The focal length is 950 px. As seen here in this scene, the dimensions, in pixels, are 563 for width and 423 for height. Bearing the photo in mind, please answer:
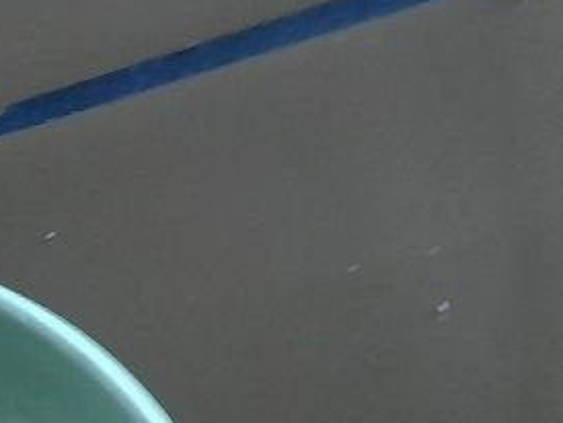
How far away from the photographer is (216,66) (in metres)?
0.307

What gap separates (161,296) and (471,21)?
133mm

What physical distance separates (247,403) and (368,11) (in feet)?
0.435

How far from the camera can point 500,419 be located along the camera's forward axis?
30.9 cm

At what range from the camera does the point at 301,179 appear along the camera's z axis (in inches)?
12.14

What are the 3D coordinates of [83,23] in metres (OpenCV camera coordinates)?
(-0.066, -0.063, 0.310)

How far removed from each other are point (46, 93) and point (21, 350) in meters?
0.146

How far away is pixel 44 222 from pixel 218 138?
0.219ft

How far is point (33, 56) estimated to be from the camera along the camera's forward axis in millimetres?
313

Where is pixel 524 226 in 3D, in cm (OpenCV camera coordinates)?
(7.4, 0.4, 30.3)

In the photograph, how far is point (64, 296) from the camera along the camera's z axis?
319 mm

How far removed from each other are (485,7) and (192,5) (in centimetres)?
9.2

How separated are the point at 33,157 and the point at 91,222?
30 mm

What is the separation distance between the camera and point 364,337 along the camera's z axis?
1.020 feet

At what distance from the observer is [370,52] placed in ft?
0.994

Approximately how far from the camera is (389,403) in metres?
0.312

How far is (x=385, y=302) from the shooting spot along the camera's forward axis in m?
0.309

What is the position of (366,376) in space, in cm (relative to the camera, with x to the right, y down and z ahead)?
(2.7, 5.2, 31.2)
